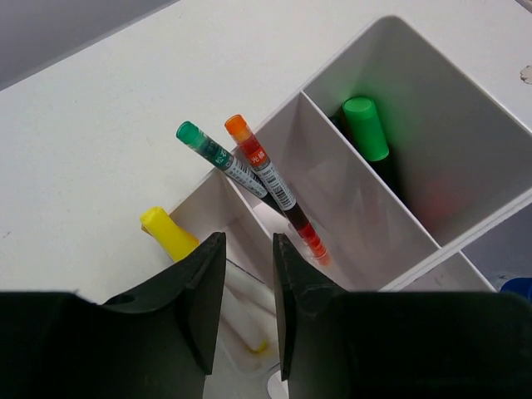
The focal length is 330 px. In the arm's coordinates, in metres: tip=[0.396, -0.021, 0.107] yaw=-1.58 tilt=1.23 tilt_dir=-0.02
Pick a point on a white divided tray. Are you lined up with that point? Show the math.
White divided tray: pixel (462, 153)
Going straight down, the gripper lands at: (249, 269)
Error right in the picture ≈ 0.101 m
Error up in the picture ≈ 0.040 m
Picture right, in the arm's axes = (cos(yaw), sin(yaw)) = (cos(-1.58), sin(-1.58)) = (-0.009, -1.000)
Picture up, in the arm's axes = (-sin(yaw), cos(yaw)) = (1.000, -0.009)
Move = error right × picture right + error up × picture up = 0.101 × (-0.009, -1.000) + 0.040 × (1.000, -0.009) = (0.039, -0.101) m
Goal = tip + move = (0.396, -0.021) + (0.039, -0.101) = (0.435, -0.122) m
Length of the move = √(0.039² + (-0.101)²) = 0.108 m
Lined up (within 0.02 m)? 0.108 ≥ 0.02, so no
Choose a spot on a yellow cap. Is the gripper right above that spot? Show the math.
Yellow cap: pixel (176, 240)
Going straight down, the gripper lands at: (249, 269)
Error right in the picture ≈ -0.037 m
Error up in the picture ≈ 0.003 m
Picture right, in the arm's axes = (cos(yaw), sin(yaw)) = (cos(-1.58), sin(-1.58)) = (-0.009, -1.000)
Picture up, in the arm's axes = (-sin(yaw), cos(yaw)) = (1.000, -0.009)
Move = error right × picture right + error up × picture up = -0.037 × (-0.009, -1.000) + 0.003 × (1.000, -0.009) = (0.003, 0.037) m
Goal = tip + move = (0.396, -0.021) + (0.003, 0.037) = (0.399, 0.016) m
Length of the move = √(0.003² + 0.037²) = 0.037 m
Lined up (within 0.02 m)? 0.037 ≥ 0.02, so no
